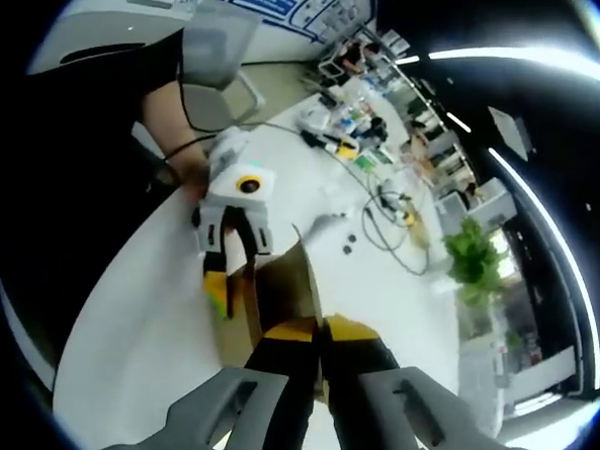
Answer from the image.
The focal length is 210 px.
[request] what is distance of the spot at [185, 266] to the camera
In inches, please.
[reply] 10.3in
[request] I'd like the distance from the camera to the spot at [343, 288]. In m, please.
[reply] 0.430m
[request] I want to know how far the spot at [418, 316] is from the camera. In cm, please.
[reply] 57.7cm
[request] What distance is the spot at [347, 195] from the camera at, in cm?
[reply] 61.9cm
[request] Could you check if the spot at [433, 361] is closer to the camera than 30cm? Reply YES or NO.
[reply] NO
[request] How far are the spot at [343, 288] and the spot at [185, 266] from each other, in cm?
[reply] 31.0cm
